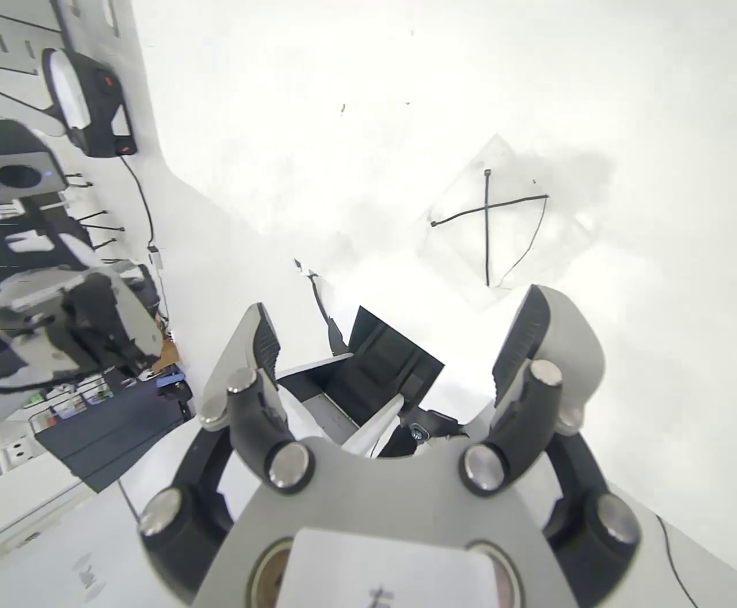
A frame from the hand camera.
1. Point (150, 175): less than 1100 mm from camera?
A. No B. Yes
A.
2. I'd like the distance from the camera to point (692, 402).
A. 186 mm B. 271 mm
A.
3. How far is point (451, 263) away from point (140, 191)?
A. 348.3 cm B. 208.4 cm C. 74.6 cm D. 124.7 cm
A.
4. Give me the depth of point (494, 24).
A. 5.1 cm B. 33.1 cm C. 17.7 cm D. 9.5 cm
C.
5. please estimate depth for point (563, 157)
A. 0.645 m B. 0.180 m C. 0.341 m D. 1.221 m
B.
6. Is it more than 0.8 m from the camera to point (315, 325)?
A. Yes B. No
A.
